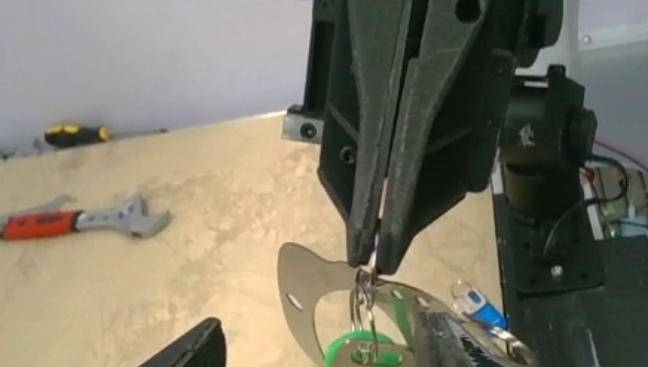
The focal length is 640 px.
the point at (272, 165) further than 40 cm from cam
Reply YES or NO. YES
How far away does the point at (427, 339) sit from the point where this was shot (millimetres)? 133
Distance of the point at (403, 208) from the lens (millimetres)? 158
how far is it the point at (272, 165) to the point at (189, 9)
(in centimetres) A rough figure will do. 23
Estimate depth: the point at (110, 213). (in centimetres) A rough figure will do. 75
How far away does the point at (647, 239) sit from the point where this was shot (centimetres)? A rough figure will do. 51
